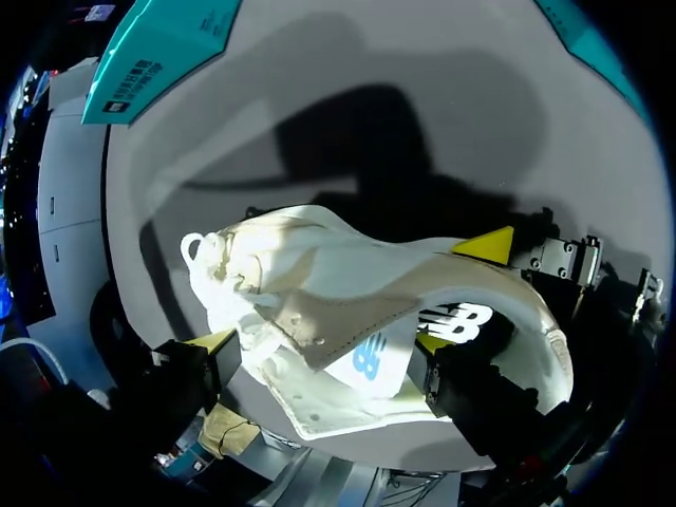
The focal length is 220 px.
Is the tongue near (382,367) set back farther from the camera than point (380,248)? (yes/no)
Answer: no
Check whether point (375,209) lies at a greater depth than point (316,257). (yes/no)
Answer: yes
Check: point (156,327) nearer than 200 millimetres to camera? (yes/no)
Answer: no
